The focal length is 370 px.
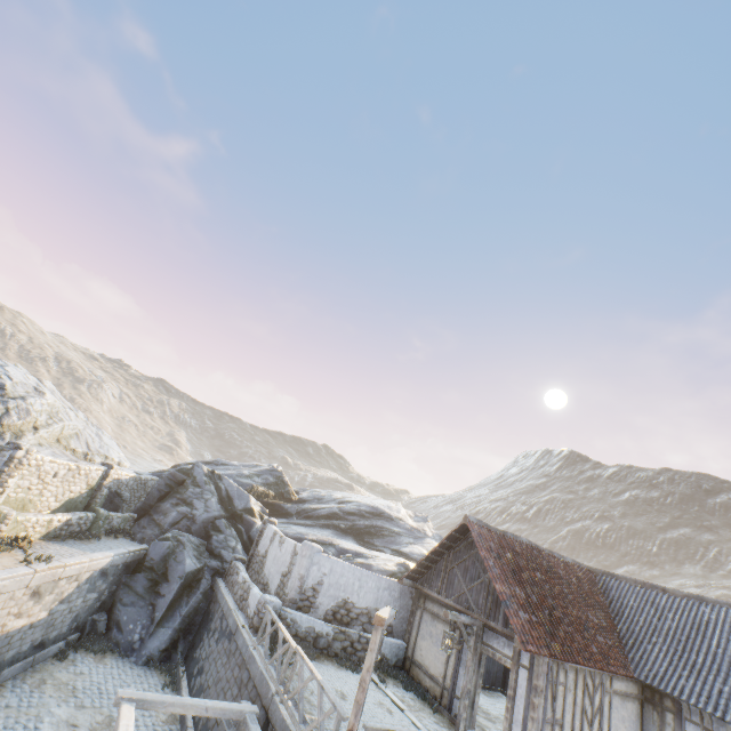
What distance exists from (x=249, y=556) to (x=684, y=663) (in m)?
17.7

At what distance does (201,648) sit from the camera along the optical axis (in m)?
15.1

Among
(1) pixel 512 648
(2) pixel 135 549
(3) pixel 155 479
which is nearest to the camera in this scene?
(1) pixel 512 648

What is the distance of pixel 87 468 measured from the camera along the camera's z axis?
57.0ft

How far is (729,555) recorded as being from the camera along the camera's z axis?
70.7 meters

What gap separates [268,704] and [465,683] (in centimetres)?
606

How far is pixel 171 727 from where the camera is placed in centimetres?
1216

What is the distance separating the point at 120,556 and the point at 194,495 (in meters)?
5.31

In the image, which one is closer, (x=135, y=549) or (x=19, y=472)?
(x=19, y=472)

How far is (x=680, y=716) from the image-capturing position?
11.2 metres

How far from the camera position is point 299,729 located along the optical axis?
26.5 ft

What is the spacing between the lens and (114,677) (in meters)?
13.6

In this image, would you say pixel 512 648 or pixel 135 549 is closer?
pixel 512 648

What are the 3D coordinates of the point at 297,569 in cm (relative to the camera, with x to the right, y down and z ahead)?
(-266, 797, 1428)

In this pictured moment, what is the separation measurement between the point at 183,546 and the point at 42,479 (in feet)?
22.7

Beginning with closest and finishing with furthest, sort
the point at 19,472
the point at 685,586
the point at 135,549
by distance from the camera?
the point at 19,472 → the point at 135,549 → the point at 685,586

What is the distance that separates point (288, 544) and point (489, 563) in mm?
8586

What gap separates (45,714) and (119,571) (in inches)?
242

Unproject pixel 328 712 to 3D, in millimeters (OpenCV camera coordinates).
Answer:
(-776, 7243, 7637)

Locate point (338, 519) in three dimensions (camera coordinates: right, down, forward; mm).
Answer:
(-2112, 12091, 28766)

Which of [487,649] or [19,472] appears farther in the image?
[19,472]

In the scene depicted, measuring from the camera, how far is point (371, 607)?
1470 cm

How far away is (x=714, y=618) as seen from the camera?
40.3ft
